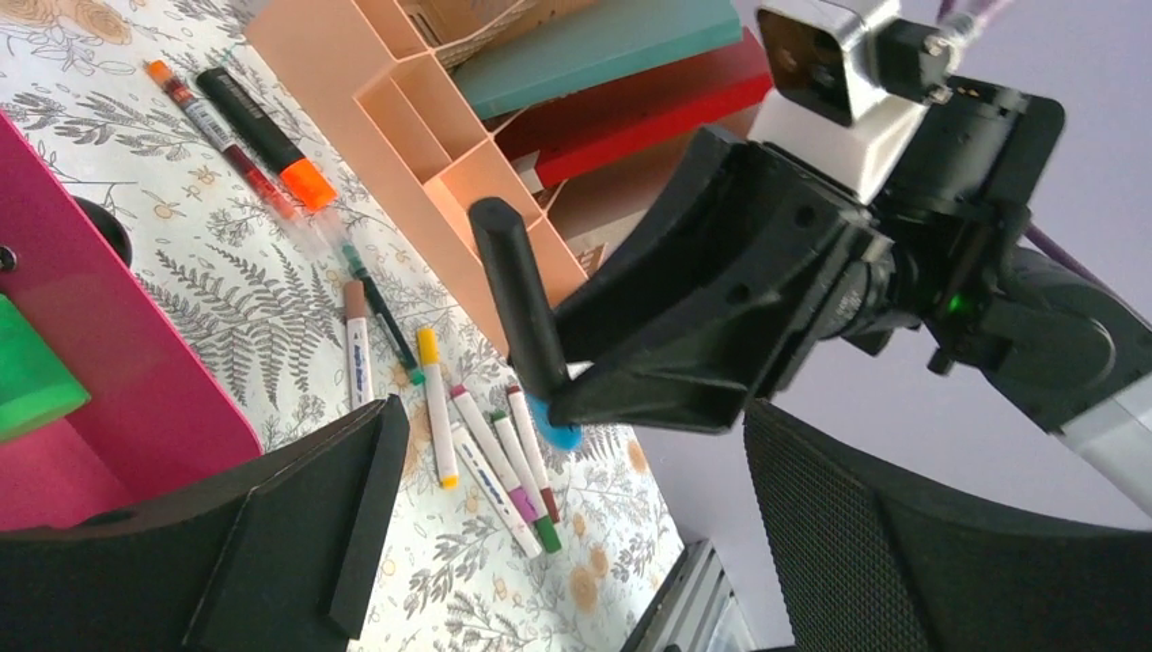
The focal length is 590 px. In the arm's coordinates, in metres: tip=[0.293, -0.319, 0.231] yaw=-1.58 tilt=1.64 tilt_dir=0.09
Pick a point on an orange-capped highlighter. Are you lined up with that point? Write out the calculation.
Orange-capped highlighter: pixel (265, 136)
Going straight down, the gripper lands at: (134, 604)
Gap right in the picture ≈ -0.077 m (measured in the arm's xy plane; from this camera angle, the point appears right of the landing spot)
Gap up in the picture ≈ 0.273 m
Picture right, in the arm's axes = (cos(yaw), sin(yaw)) = (cos(-1.58), sin(-1.58)) = (-0.009, -1.000)
Picture up, in the arm's axes = (-sin(yaw), cos(yaw)) = (1.000, -0.009)
Move = gap right × picture right + gap up × picture up = -0.077 × (-0.009, -1.000) + 0.273 × (1.000, -0.009) = (0.274, 0.075) m
Target = tip + move = (0.293, -0.319) + (0.274, 0.075) = (0.567, -0.244) m
Distance to move = √(0.274² + 0.075²) = 0.284 m
Lined up (within 0.02 m)? 0.284 ≥ 0.02, so no
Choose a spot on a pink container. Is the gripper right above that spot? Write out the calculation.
Pink container: pixel (109, 352)
Going straight down, the gripper lands at: (134, 604)
Gap right in the picture ≈ -0.076 m
Gap up in the picture ≈ 0.010 m
Picture right, in the arm's axes = (cos(yaw), sin(yaw)) = (cos(-1.58), sin(-1.58)) = (-0.009, -1.000)
Picture up, in the arm's axes = (-sin(yaw), cos(yaw)) = (1.000, -0.009)
Move = gap right × picture right + gap up × picture up = -0.076 × (-0.009, -1.000) + 0.010 × (1.000, -0.009) = (0.011, 0.076) m
Target = tip + move = (0.293, -0.319) + (0.011, 0.076) = (0.304, -0.243) m
Distance to move = √(0.011² + 0.076²) = 0.077 m
Lined up (within 0.02 m)? 0.077 ≥ 0.02, so no
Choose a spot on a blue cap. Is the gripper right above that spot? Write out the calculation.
Blue cap: pixel (554, 436)
Going straight down, the gripper lands at: (134, 604)
Gap right in the picture ≈ 0.049 m
Gap up in the picture ≈ 0.038 m
Picture right, in the arm's axes = (cos(yaw), sin(yaw)) = (cos(-1.58), sin(-1.58)) = (-0.009, -1.000)
Picture up, in the arm's axes = (-sin(yaw), cos(yaw)) = (1.000, -0.009)
Move = gap right × picture right + gap up × picture up = 0.049 × (-0.009, -1.000) + 0.038 × (1.000, -0.009) = (0.038, -0.049) m
Target = tip + move = (0.293, -0.319) + (0.038, -0.049) = (0.331, -0.368) m
Distance to move = √(0.038² + (-0.049)²) = 0.062 m
Lined up (within 0.02 m)? 0.062 ≥ 0.02, so no
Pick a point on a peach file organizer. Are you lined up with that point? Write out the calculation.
Peach file organizer: pixel (409, 122)
Going straight down, the gripper lands at: (134, 604)
Gap right in the picture ≈ -0.012 m (measured in the arm's xy plane; from this camera angle, the point appears right of the landing spot)
Gap up in the picture ≈ 0.354 m
Picture right, in the arm's axes = (cos(yaw), sin(yaw)) = (cos(-1.58), sin(-1.58)) = (-0.009, -1.000)
Picture up, in the arm's axes = (-sin(yaw), cos(yaw)) = (1.000, -0.009)
Move = gap right × picture right + gap up × picture up = -0.012 × (-0.009, -1.000) + 0.354 × (1.000, -0.009) = (0.354, 0.009) m
Target = tip + move = (0.293, -0.319) + (0.354, 0.009) = (0.647, -0.310) m
Distance to move = √(0.354² + 0.009²) = 0.354 m
Lined up (within 0.02 m)? 0.354 ≥ 0.02, so no
